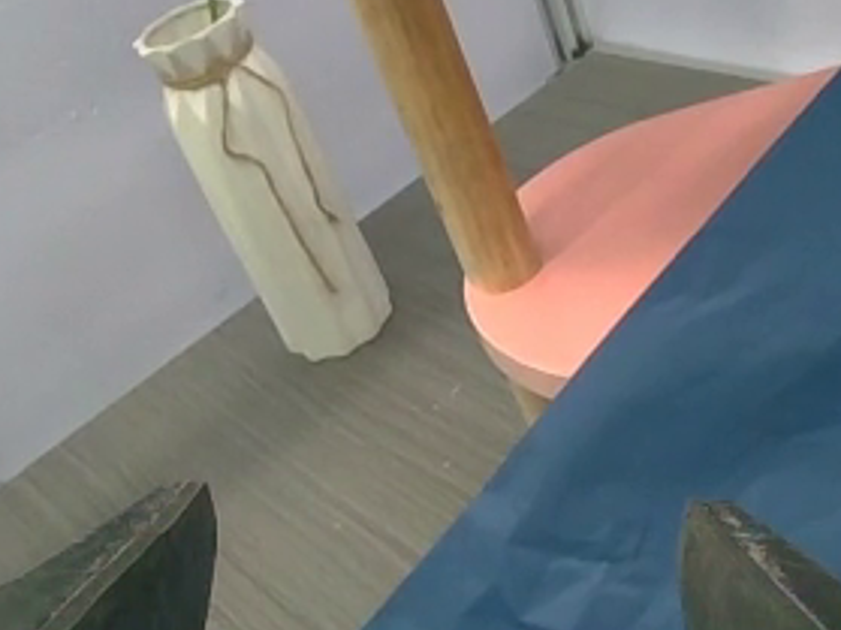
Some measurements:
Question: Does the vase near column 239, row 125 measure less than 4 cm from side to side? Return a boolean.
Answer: False

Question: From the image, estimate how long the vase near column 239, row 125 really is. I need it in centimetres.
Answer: 24.6 cm.

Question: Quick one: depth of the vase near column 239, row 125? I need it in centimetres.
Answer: 70.4 cm.

